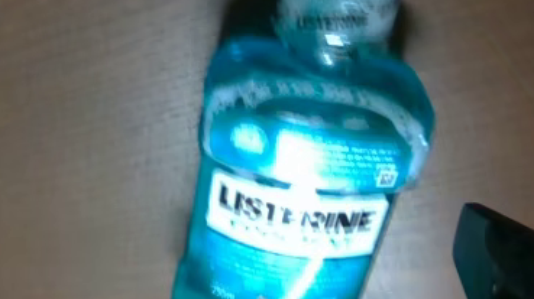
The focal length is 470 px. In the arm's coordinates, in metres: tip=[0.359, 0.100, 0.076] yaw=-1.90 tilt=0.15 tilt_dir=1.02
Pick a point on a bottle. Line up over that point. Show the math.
Bottle: at (317, 117)
Going straight down, the gripper lands at: (227, 139)
Gap right in the picture ≈ 0.025 m
Gap up in the picture ≈ 0.010 m
Picture right, in the arm's axes = (cos(yaw), sin(yaw)) = (cos(-1.90), sin(-1.90)) = (-0.323, -0.946)
Picture up, in the arm's axes = (-sin(yaw), cos(yaw)) = (0.946, -0.323)
Move = gap right * picture right + gap up * picture up = 0.025 * (-0.323, -0.946) + 0.010 * (0.946, -0.323) = (0.001, -0.027) m
Target = tip + move = (0.359, 0.100) + (0.001, -0.027) = (0.360, 0.073) m
Length of the move = sqrt(0.001^2 + (-0.027)^2) = 0.027 m
Lined up before moving (within 0.02 m)? 0.027 >= 0.02, so no
